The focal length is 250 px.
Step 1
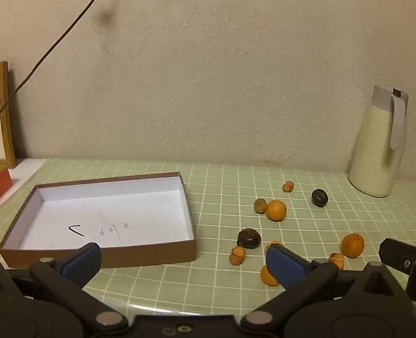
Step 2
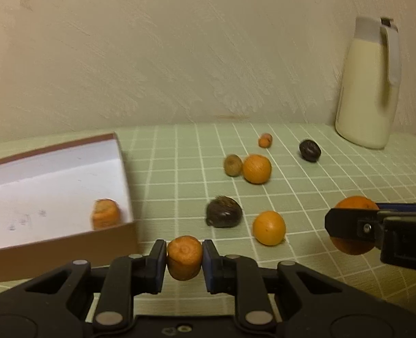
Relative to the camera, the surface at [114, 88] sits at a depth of forty-eight centimetres.
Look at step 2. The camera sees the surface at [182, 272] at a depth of thirteen centimetres.
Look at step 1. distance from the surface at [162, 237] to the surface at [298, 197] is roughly thirty-one centimetres
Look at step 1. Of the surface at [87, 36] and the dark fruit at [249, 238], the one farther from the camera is the surface at [87, 36].
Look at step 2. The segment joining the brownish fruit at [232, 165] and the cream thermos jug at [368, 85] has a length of thirty-three centimetres.
